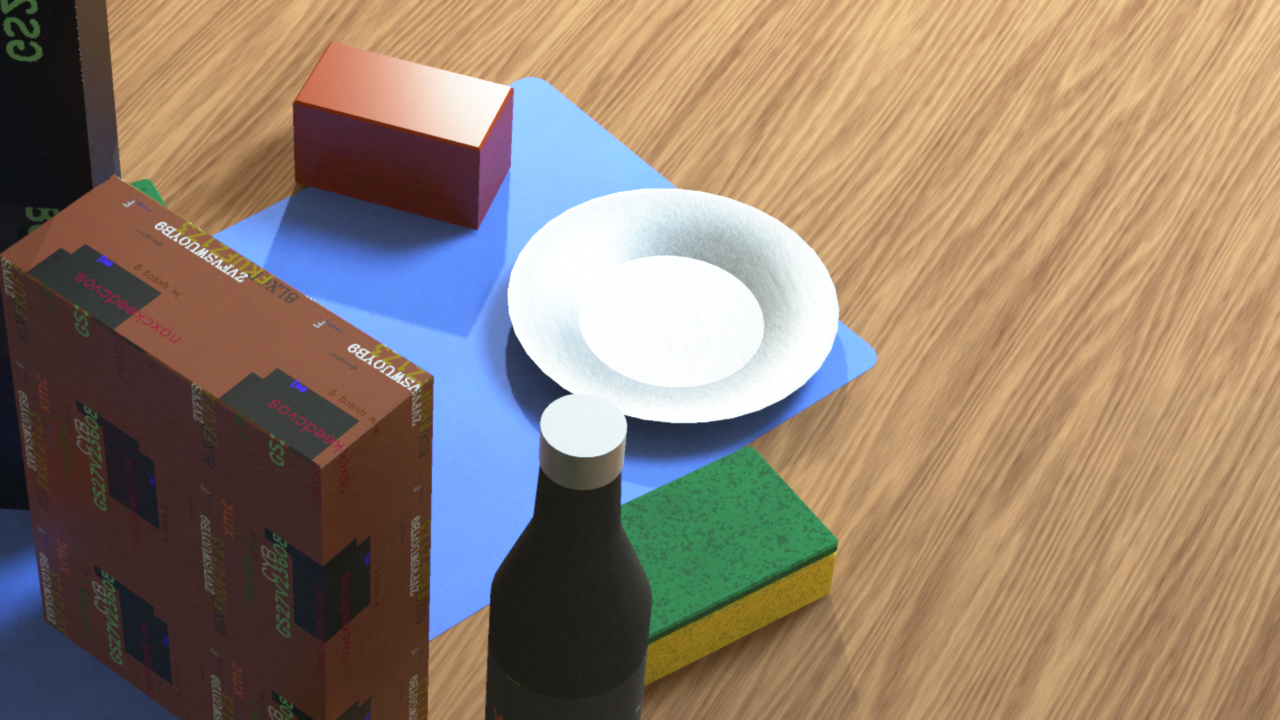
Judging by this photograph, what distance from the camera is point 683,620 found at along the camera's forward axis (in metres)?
1.216

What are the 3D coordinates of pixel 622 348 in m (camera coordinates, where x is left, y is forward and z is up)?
(0.008, 1.365, 0.005)

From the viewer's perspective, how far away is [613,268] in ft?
4.598

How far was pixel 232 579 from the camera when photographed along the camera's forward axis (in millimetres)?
1108

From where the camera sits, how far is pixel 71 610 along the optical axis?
1214 mm

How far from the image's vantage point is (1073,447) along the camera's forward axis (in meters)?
1.345

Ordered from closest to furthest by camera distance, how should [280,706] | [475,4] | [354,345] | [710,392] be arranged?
[354,345]
[280,706]
[710,392]
[475,4]

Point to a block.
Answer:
(403, 135)

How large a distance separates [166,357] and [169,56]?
1.553 ft

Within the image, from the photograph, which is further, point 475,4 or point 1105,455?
point 475,4

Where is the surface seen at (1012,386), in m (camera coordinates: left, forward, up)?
(-0.173, 1.370, -0.012)

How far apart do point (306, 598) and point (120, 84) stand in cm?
47.8

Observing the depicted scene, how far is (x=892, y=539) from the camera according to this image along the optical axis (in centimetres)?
129.9

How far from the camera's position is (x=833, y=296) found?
4.526ft

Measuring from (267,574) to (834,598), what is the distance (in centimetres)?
29.0

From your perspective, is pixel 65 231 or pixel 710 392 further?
pixel 710 392

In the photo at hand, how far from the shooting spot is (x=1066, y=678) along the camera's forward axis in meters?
1.251

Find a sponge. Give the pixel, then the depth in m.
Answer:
[724,557], 1.240 m

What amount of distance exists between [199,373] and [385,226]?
0.377 metres
